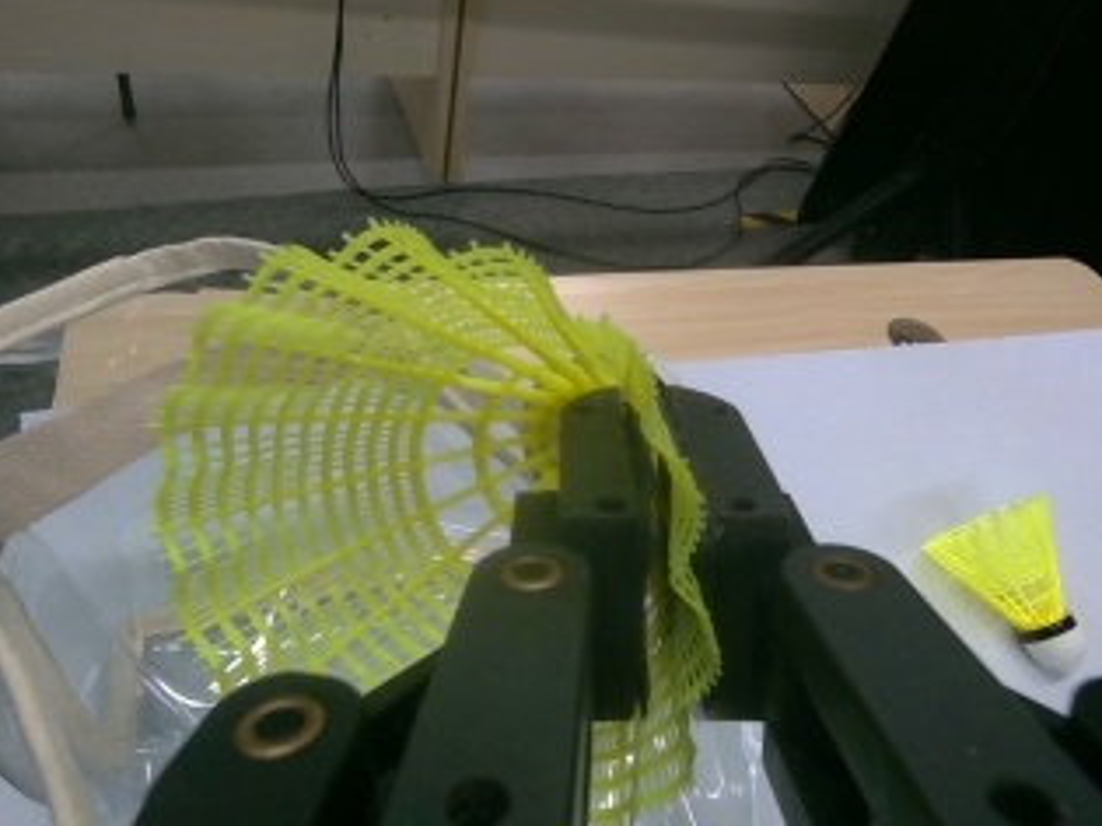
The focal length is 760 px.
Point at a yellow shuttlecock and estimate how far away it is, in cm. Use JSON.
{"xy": [995, 551], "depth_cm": 36.3}
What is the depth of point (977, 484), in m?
0.449
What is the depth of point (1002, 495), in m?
0.448
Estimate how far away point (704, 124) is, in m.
2.092
